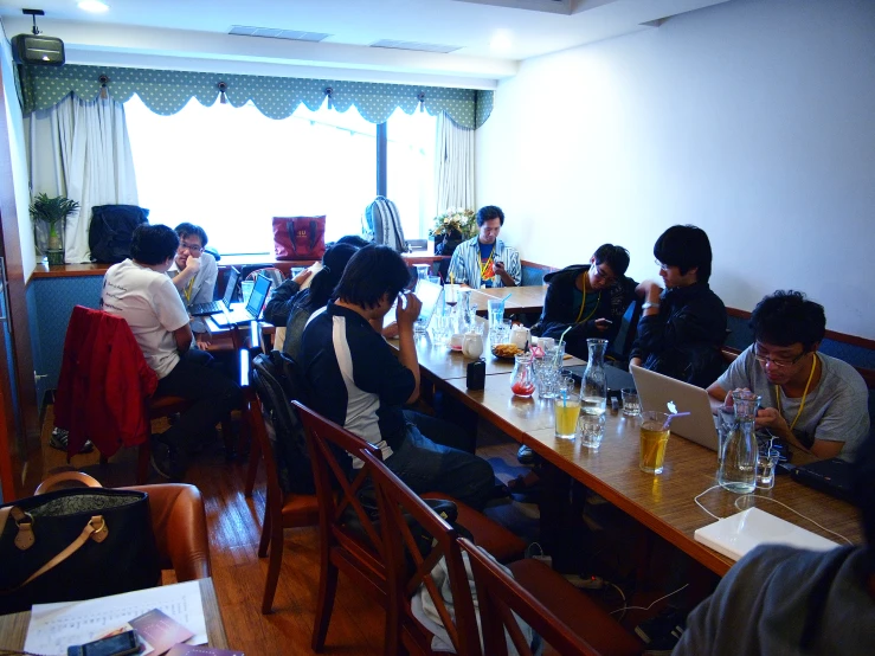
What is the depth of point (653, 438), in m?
1.739
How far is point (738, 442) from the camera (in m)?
1.644
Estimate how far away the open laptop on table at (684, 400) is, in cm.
193.9
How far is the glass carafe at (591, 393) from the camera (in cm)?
218.8
